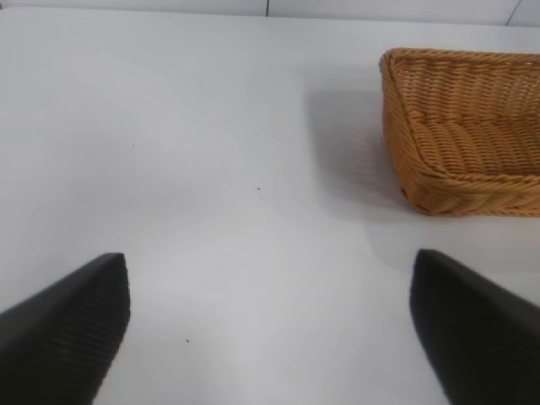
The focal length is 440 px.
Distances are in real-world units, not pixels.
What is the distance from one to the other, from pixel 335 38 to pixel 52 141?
41.0cm

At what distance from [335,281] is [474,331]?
31.3 centimetres

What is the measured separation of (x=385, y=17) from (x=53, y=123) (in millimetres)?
506

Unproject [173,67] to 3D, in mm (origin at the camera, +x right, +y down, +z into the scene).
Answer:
(-133, -162, 572)

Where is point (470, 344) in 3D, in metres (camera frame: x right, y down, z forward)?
(0.042, 0.033, 0.094)

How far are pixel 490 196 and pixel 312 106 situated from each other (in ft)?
0.78

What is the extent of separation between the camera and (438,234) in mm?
443

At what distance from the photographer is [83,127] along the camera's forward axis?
0.49m

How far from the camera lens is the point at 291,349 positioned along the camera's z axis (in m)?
0.36

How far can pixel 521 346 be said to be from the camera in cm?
7.5

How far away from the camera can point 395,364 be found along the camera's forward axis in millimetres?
358

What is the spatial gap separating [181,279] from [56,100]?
0.927ft

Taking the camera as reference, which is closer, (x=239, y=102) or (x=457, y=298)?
(x=457, y=298)

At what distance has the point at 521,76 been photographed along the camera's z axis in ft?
1.67

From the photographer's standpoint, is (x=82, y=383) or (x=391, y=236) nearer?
(x=82, y=383)

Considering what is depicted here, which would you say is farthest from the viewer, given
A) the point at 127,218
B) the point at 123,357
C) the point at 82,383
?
the point at 127,218

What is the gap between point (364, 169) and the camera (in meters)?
0.49

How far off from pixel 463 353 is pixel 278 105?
18.52 inches

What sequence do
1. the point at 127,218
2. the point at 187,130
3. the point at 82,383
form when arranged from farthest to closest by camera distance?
1. the point at 187,130
2. the point at 127,218
3. the point at 82,383

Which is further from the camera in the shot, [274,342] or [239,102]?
[239,102]

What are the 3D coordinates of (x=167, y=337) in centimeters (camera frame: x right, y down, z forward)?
(-8.7, 11.8, 35.3)

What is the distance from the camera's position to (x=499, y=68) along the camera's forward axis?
499 mm

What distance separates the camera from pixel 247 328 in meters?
0.36
